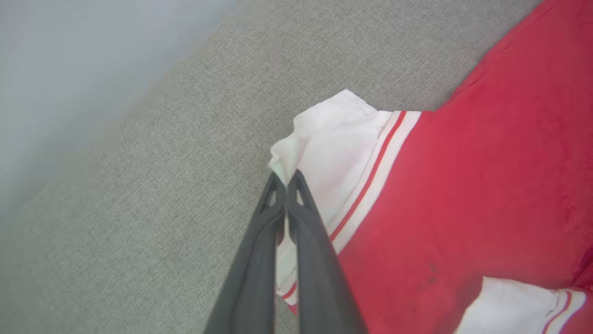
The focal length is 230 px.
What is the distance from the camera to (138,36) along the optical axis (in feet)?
0.947

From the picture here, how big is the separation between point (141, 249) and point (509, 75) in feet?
1.141

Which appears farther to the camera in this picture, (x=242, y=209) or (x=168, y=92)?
(x=168, y=92)

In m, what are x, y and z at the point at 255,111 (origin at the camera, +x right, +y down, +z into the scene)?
(-0.037, -0.043, 0.203)

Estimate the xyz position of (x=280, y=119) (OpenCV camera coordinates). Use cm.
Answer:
(-1.4, -3.5, 19.8)

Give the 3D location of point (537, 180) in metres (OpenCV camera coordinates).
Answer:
(0.191, 0.017, 0.170)

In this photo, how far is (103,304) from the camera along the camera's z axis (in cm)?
17.8

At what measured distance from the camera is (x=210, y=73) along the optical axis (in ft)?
0.728

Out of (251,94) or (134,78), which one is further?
(134,78)

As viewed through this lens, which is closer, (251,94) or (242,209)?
(242,209)

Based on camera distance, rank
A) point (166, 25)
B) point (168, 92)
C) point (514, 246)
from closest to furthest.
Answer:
point (514, 246), point (168, 92), point (166, 25)

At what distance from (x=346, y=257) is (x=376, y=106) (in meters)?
0.124

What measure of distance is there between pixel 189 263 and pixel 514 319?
0.233m

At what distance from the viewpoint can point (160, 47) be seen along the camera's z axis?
1.038 ft

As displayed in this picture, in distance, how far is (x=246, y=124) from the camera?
20.1 centimetres

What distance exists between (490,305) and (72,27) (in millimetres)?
457

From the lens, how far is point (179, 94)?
220 millimetres

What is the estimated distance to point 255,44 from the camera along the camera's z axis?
22.3cm

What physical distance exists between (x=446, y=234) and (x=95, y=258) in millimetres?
290

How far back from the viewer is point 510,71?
0.617 feet

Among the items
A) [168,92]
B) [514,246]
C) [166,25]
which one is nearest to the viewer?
[514,246]

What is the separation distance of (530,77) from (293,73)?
8.22 inches

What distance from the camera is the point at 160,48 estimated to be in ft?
1.041
